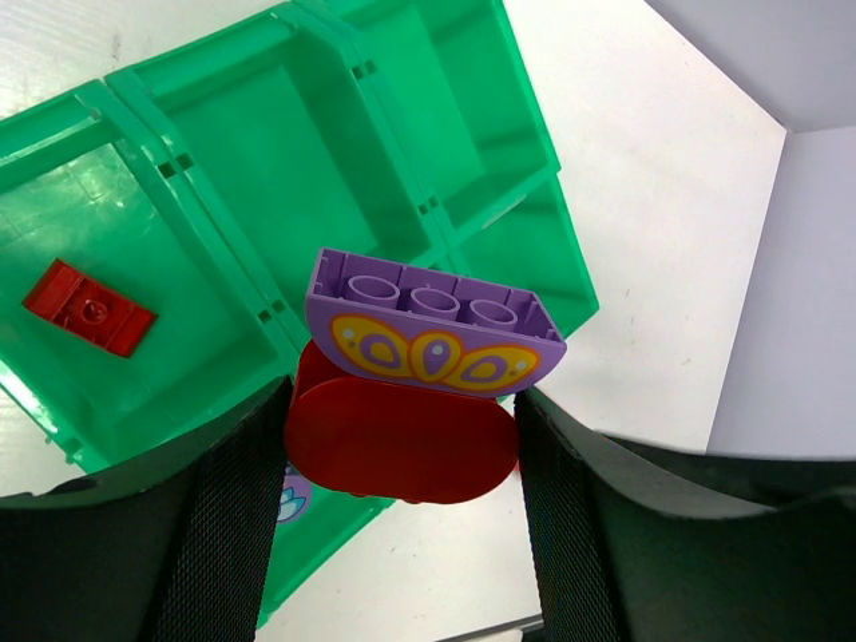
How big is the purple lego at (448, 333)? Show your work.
True size ≈ 5.8 cm
Edges: (306, 305), (562, 356)
Apparent size = √((562 - 306)² + (356 - 305)²) = 261 px
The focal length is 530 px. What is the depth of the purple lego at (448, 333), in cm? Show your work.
Depth = focal length × true size / apparent size = 530 × 5.8 / 261 = 11.8 cm
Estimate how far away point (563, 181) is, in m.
0.520
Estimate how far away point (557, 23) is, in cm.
47.8
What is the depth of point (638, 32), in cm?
54.0
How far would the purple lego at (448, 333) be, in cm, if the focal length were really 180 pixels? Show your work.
Depth = focal length × true size / apparent size = 180 × 5.8 / 261 = 4.0 cm
